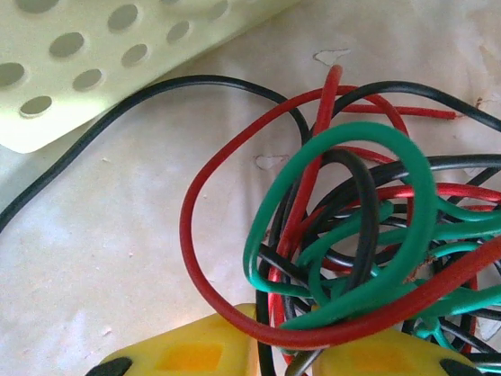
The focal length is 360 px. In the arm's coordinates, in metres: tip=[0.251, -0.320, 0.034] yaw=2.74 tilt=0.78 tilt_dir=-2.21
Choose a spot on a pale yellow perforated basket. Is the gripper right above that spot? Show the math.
Pale yellow perforated basket: pixel (86, 40)
Going straight down, the gripper lands at: (284, 322)
Gap right in the image ≈ -0.053 m
Gap up in the image ≈ 0.064 m
Image right, in the arm's axes = (cos(yaw), sin(yaw)) = (cos(2.74), sin(2.74)) = (-0.920, 0.391)
Image up, in the arm's axes = (-sin(yaw), cos(yaw)) = (-0.391, -0.920)
Move = gap right * image right + gap up * image up = -0.053 * (-0.920, 0.391) + 0.064 * (-0.391, -0.920) = (0.024, -0.080) m
New position = tip + move = (0.251, -0.320) + (0.024, -0.080) = (0.275, -0.400) m
Distance to move = sqrt(0.024^2 + (-0.080)^2) = 0.084 m
Lined up (within 0.02 m)? 0.084 >= 0.02, so no
